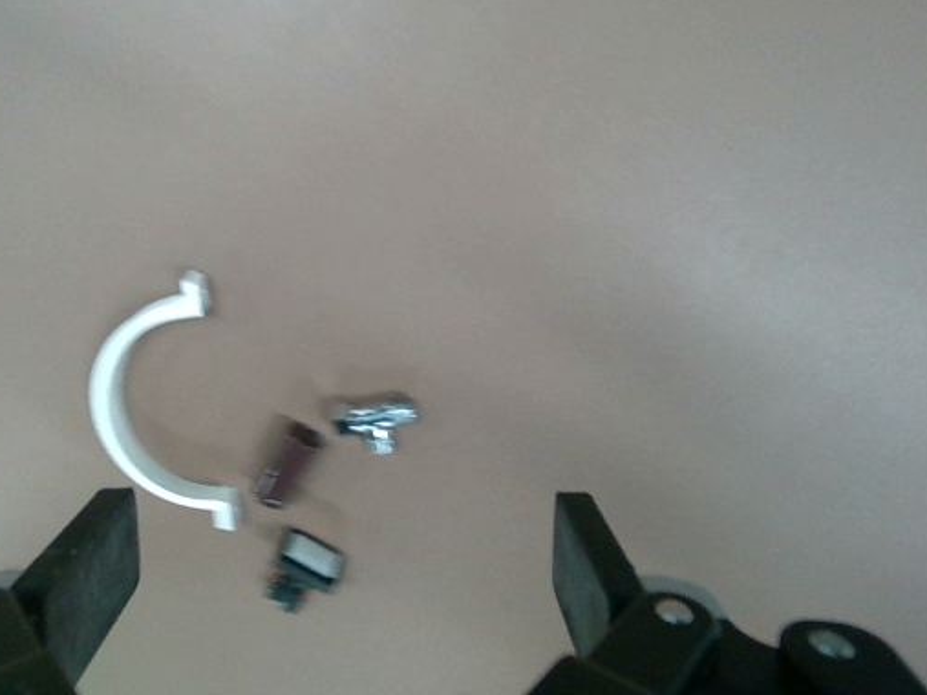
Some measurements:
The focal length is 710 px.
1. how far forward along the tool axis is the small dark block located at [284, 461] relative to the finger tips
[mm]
353 mm.
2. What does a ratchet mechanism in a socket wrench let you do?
It lets you turn a fastener in one direction while swinging the handle back freely, without lifting the tool off.
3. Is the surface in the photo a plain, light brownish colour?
Yes, it is
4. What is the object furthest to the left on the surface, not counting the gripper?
It is a white, C-shaped curved piece with a small tab at each end.
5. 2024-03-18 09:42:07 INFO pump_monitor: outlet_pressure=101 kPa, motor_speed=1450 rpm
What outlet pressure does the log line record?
101 kPa
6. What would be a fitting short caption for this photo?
Small parts below a robot gripper
